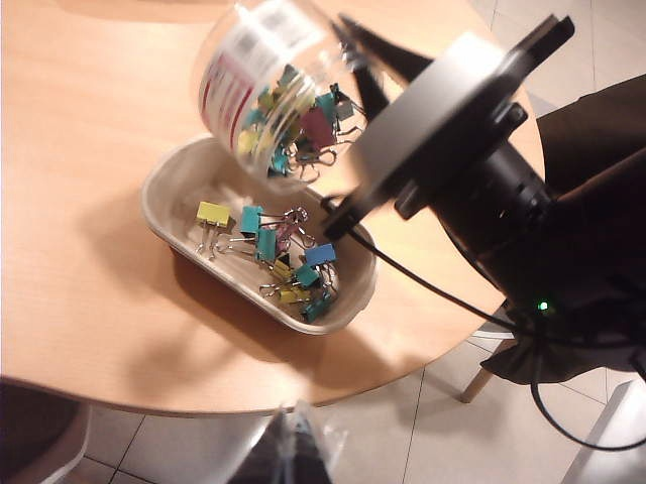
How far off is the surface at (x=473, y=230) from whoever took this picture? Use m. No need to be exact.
0.25 m.
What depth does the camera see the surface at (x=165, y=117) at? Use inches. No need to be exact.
17 in.
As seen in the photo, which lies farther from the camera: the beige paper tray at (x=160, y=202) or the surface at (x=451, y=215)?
The beige paper tray at (x=160, y=202).
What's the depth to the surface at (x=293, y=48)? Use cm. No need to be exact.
24 cm.
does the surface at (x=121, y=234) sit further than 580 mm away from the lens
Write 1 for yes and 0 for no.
0
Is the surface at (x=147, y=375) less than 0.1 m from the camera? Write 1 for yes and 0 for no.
0
